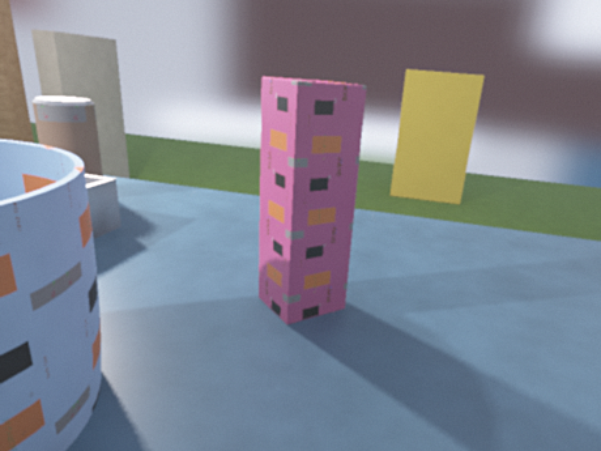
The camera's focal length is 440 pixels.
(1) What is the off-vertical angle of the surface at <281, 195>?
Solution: 0 degrees
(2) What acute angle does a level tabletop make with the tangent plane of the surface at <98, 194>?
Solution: 90 degrees
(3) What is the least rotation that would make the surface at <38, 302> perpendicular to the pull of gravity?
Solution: 89 degrees
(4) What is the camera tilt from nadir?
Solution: 71 degrees
